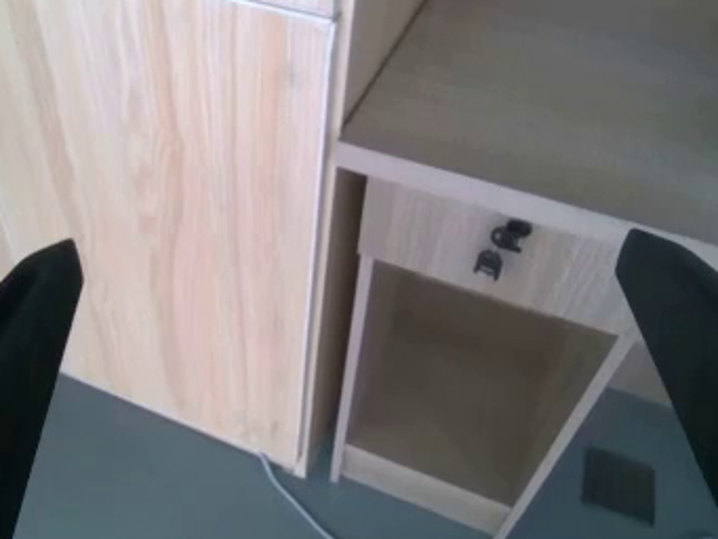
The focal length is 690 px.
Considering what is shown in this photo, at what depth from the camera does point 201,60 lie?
606 millimetres

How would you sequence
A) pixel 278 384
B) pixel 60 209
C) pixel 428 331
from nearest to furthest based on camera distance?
1. pixel 60 209
2. pixel 278 384
3. pixel 428 331

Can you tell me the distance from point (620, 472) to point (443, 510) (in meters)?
0.314

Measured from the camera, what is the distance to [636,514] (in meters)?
1.136

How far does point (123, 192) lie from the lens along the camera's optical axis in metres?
0.750

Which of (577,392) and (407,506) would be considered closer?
(577,392)

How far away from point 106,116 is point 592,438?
94.3 cm

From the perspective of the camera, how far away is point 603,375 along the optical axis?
30.04 inches

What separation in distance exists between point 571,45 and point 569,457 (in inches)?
27.71

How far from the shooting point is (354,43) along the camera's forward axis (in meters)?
0.591

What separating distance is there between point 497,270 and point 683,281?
54.9 centimetres

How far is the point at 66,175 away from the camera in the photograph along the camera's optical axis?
76.2cm

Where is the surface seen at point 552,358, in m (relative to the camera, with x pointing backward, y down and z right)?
(-1.101, 0.140, 0.295)

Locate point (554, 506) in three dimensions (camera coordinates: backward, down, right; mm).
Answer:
(-1129, 379, 309)

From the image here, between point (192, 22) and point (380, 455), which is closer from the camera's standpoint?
point (192, 22)

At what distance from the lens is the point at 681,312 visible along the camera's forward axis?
11.7cm

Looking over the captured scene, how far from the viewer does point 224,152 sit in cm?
66.7

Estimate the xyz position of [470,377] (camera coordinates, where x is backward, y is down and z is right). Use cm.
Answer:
(-113.1, 17.6, 17.6)

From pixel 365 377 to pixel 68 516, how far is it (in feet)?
1.665

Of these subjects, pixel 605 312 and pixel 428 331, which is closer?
pixel 605 312

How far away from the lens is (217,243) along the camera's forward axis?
755 millimetres

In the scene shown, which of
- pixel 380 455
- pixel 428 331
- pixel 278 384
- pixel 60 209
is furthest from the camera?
pixel 428 331

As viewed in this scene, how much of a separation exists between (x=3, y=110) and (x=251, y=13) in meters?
0.342
